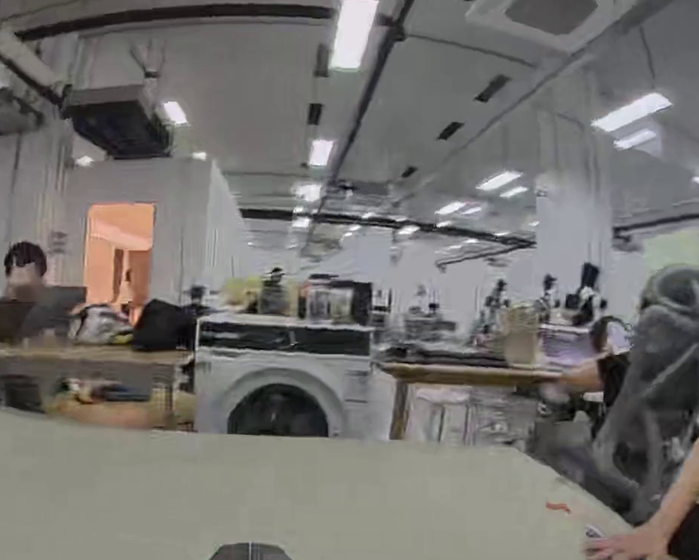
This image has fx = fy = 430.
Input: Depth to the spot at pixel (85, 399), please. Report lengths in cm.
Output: 166.2 cm
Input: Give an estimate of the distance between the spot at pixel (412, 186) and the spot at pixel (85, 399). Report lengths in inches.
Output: 327.7 in
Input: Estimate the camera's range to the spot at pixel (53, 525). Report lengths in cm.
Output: 43.6 cm
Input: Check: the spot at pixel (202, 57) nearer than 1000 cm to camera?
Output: yep
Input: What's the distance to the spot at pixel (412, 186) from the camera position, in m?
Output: 9.143 m
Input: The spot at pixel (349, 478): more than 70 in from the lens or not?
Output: nope
